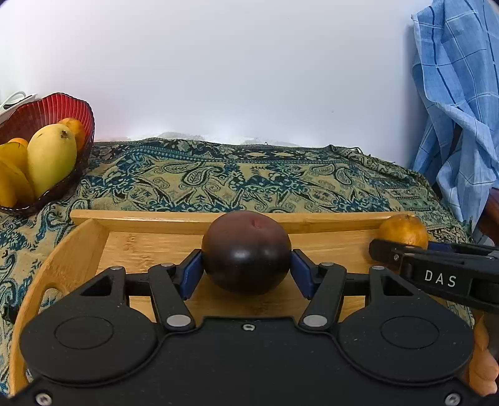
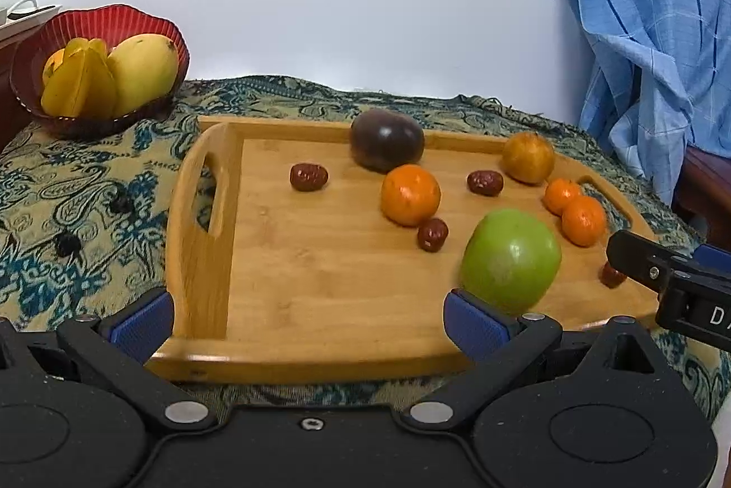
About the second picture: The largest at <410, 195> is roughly 4.1 centimeters across.
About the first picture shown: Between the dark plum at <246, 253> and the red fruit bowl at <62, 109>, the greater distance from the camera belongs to the red fruit bowl.
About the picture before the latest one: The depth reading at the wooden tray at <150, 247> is 18.4 centimeters.
